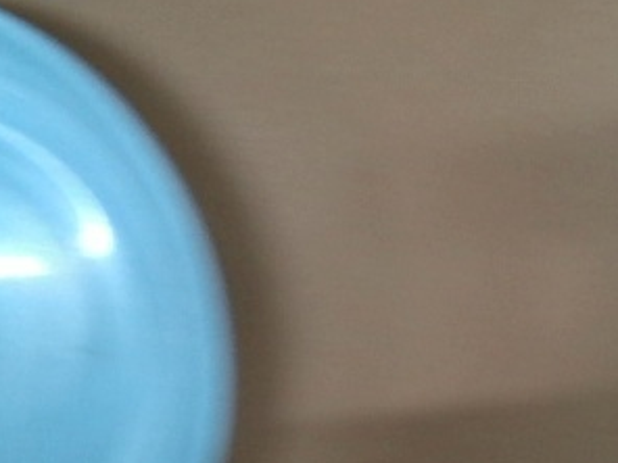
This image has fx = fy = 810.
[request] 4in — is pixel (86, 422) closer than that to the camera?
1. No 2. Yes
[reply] 1
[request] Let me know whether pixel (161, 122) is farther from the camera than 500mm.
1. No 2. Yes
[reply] 1
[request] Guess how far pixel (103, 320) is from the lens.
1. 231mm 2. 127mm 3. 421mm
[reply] 1
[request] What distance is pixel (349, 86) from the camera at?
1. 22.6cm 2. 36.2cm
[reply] 1
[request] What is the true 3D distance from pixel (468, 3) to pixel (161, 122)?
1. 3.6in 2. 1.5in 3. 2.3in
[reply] 1
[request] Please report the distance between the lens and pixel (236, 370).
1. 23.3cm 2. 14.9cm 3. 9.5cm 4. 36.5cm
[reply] 1
